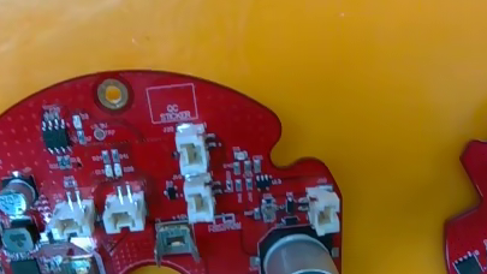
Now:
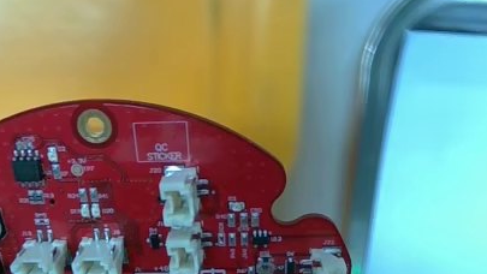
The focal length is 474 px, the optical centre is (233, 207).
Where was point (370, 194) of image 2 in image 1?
out of view
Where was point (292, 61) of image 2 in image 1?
out of view
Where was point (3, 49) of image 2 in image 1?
out of view
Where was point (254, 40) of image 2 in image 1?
out of view
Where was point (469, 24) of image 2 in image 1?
out of view
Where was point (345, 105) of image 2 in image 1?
out of view
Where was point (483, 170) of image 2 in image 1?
out of view
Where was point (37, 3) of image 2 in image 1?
out of view
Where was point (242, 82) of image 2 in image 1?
out of view
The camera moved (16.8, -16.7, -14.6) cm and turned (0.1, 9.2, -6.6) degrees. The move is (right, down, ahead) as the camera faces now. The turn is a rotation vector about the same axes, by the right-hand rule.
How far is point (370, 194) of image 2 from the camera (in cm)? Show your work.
Same point in image 1: out of view, so can't triangulate
Depth by eye ~ 23.2 cm
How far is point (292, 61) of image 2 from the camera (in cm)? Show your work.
Same point in image 1: out of view, so can't triangulate
Depth by eye ~ 21.7 cm
